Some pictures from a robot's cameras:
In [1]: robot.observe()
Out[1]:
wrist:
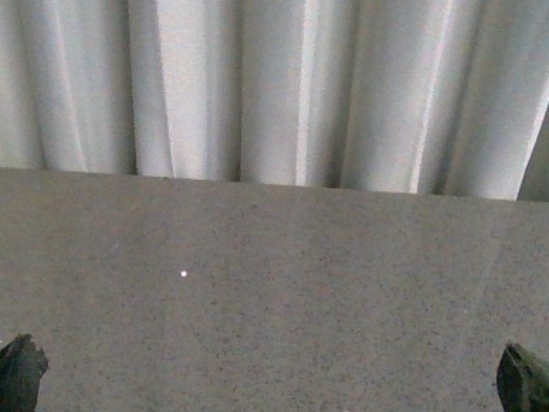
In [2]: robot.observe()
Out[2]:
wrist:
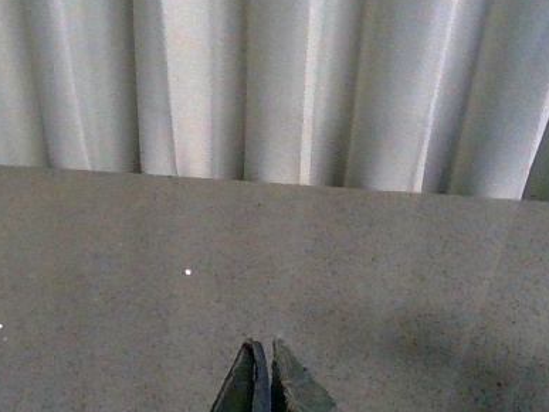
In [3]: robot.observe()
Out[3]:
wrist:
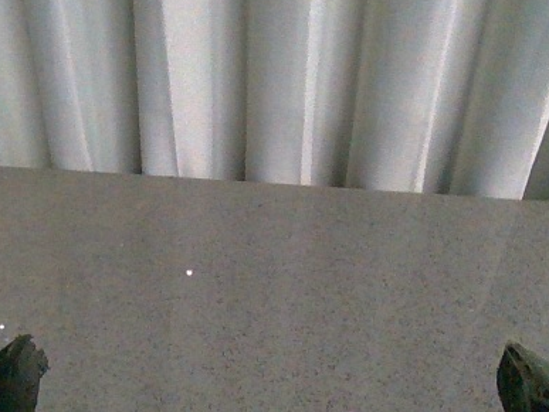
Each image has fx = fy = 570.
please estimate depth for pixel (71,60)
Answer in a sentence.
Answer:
The camera sees pixel (71,60) at a depth of 65.4 centimetres.
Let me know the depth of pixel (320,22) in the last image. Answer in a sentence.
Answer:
Pixel (320,22) in the last image sits 63.9 centimetres from the camera.
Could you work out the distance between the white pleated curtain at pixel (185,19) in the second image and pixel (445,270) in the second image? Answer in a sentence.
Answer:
The distance from the white pleated curtain at pixel (185,19) in the second image to pixel (445,270) in the second image is 38.0 centimetres.
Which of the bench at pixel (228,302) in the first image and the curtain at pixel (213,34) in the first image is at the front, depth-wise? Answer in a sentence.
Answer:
Weighing the bench at pixel (228,302) in the first image against the curtain at pixel (213,34) in the first image for camera distance, the nearer is the bench.
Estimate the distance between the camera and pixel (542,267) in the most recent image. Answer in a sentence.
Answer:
The depth at pixel (542,267) in the most recent image is 59.4 centimetres.
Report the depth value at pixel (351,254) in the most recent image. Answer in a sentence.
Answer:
Pixel (351,254) in the most recent image is at a depth of 59.4 centimetres.
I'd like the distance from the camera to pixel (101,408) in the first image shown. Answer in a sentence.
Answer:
The distance from the camera to pixel (101,408) in the first image shown is 38.4 centimetres.
